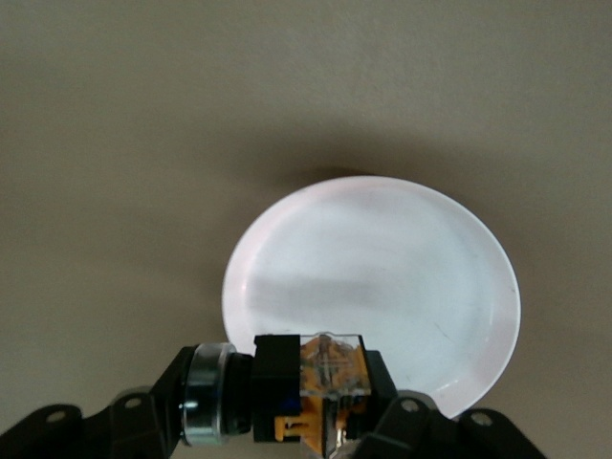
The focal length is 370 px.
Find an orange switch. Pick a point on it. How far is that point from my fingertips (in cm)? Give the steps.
Where the fingertips would meet: pixel (284, 365), depth ≈ 16.4 cm
Orange switch: pixel (308, 386), depth ≈ 11.9 cm
Ahead = object depth - fingertip depth = 11.9 - 16.4 = -4.5 cm
Right of the fingertips ≈ 1.1 cm
Down from the fingertips ≈ -0.9 cm
Straight-line distance = √(ahead² + right² + down²) = √((-4.5)² + 1.1² + (-0.9)²) = 4.7 cm
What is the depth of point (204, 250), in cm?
25.9
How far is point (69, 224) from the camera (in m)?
0.268
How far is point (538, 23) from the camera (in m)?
0.189
